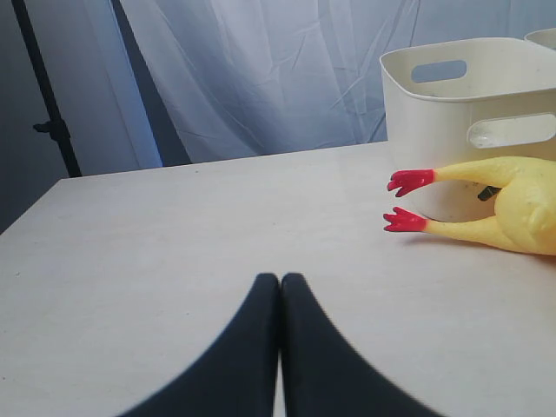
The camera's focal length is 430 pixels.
Does the chicken feet lie left or right of the jaws? Answer: Confirmed: right.
Robot self-check: advance 0.19m in gripper direction; still short of the chicken feet? Answer: yes
